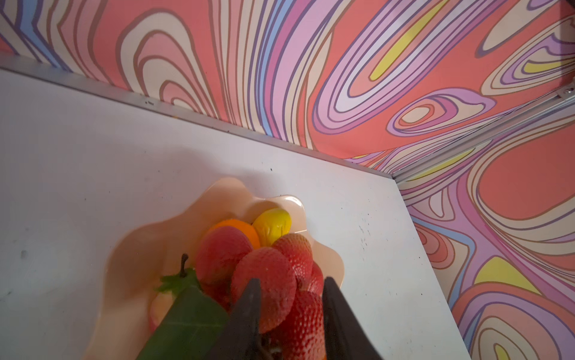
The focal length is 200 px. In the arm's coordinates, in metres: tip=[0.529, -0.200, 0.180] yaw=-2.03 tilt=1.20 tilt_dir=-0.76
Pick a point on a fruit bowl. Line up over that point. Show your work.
Fruit bowl: at (144, 256)
Where the gripper would land: (185, 316)
Error right in the image ~ -0.054 m
Error up in the image ~ 0.030 m
Image right, in the arm's axes = (cos(yaw), sin(yaw)) = (cos(-2.03), sin(-2.03)) = (-0.443, -0.896)
Image up, in the arm's axes = (-sin(yaw), cos(yaw)) = (0.896, -0.443)
Move = error right * image right + error up * image up = -0.054 * (-0.443, -0.896) + 0.030 * (0.896, -0.443) = (0.051, 0.035) m
Target = tip + move = (0.529, -0.200) + (0.051, 0.035) = (0.580, -0.165) m
Distance to move = sqrt(0.051**2 + 0.035**2) = 0.062 m
Lined up before moving (within 0.02 m)? 0.062 >= 0.02, so no
